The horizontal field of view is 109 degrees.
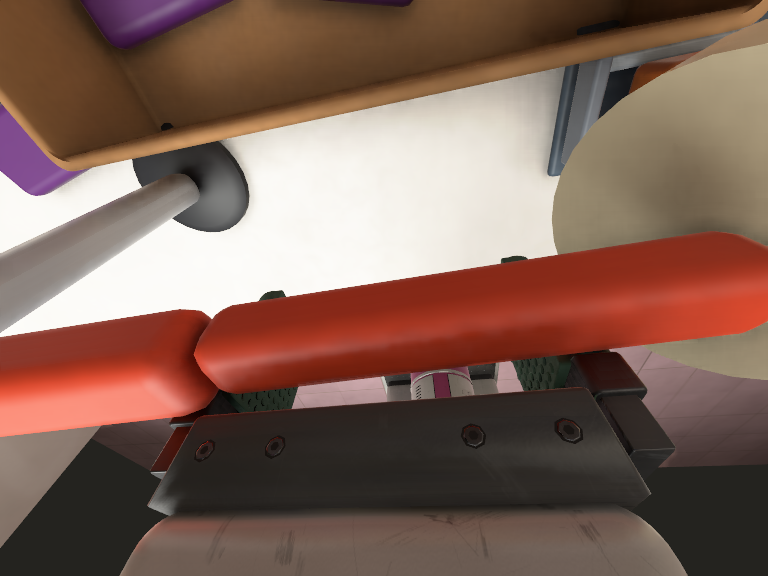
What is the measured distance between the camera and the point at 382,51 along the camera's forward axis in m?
0.217

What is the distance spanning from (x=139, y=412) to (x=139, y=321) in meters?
0.024

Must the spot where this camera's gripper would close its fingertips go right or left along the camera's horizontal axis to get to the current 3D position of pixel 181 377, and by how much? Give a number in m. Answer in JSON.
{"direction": "left", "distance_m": 0.055}

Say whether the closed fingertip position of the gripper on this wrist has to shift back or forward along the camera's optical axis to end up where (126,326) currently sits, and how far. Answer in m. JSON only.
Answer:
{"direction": "back", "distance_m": 0.055}

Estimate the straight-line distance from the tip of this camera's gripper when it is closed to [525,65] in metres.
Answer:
0.139

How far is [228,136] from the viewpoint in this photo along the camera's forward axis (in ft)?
0.548

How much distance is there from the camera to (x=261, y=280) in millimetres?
373

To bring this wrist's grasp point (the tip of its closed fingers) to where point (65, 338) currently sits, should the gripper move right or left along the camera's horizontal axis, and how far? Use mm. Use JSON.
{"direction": "left", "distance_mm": 92}

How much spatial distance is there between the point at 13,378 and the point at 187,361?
0.139 feet

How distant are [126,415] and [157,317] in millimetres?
26

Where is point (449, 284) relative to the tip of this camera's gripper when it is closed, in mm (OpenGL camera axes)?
(12, 9, 63)

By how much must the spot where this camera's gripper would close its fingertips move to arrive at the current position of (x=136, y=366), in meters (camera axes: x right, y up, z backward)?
(-0.063, -0.010, 0.065)

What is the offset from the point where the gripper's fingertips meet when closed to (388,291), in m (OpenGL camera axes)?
(-0.003, 0.008, 0.060)

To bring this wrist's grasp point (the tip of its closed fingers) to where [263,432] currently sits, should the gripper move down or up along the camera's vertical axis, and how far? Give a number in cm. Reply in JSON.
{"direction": "down", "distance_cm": 2.5}

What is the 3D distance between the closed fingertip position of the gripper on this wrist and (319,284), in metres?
0.259

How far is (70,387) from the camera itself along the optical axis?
67 millimetres

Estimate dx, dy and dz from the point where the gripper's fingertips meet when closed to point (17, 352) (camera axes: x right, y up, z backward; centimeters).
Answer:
(-10.4, -0.9, 5.5)

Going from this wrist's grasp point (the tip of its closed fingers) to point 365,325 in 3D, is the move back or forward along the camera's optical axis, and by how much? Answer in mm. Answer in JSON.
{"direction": "back", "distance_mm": 67}

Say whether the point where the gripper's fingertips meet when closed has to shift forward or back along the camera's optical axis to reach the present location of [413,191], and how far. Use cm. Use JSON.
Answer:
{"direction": "forward", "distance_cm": 16.1}

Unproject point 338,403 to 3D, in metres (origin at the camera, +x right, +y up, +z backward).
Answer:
(-0.318, -0.806, -1.941)
